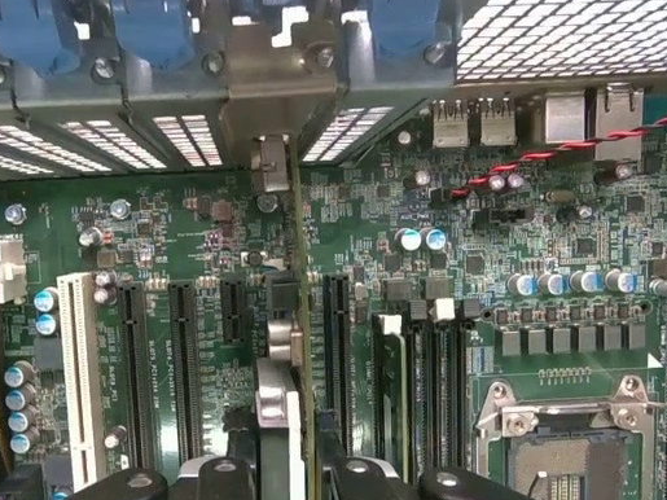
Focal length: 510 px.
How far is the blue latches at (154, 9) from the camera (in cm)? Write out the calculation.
Real size ≈ 1.1 cm
Endpoints: (115, 15), (185, 5)
Apparent size = √((185 - 115)² + (15 - 5)²) = 71 px
Distance = focal length · real size / apparent size = 510 · 1.1 / 71 = 7.9 cm
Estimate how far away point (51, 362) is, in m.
0.202
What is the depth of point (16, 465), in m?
0.208
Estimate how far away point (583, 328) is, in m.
0.202
